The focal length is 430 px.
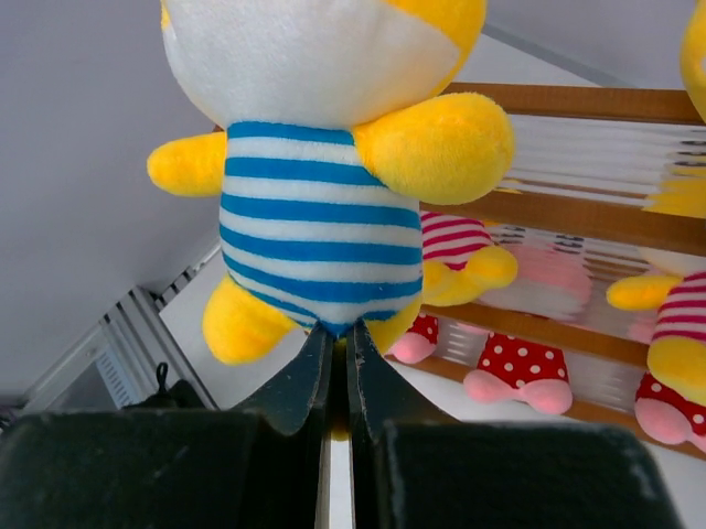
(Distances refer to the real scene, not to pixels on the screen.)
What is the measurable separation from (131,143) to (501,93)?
0.509 meters

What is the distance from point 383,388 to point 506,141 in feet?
0.235

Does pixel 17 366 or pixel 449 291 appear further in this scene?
pixel 17 366

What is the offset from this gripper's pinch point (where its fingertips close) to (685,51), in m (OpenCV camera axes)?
(0.167, -0.127, 0.062)

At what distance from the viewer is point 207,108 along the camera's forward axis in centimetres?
13.9

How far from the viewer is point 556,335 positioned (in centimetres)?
36.0

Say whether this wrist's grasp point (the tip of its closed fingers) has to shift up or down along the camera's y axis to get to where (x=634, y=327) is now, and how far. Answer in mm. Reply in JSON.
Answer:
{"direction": "down", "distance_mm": 30}

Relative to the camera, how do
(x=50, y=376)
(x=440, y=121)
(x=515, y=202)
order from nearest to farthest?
(x=440, y=121), (x=515, y=202), (x=50, y=376)

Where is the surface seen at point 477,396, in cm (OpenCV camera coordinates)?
(12.5, 12.9, 43.2)

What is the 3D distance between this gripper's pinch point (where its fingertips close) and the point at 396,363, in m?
0.419

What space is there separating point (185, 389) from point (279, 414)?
2.058 ft

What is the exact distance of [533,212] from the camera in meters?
0.264

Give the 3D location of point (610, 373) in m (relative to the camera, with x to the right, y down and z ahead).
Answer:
(0.276, 0.113, 0.459)

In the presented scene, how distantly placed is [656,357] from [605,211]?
0.111 m

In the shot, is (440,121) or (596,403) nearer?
(440,121)

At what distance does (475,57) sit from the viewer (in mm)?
685

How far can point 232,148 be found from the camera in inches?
5.50

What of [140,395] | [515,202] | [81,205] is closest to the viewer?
[515,202]

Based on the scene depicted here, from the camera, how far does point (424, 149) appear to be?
113 mm

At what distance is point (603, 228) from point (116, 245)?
0.673 meters

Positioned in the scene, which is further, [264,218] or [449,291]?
[449,291]

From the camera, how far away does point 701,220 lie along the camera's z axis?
0.231 meters

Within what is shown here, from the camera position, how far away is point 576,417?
0.451m

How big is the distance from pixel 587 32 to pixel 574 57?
0.048m

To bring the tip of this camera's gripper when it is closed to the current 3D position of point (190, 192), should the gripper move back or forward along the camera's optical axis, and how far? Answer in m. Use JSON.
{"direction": "forward", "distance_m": 0.028}

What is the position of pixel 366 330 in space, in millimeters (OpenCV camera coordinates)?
(4, 18, 129)

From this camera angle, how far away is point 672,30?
49.8 centimetres
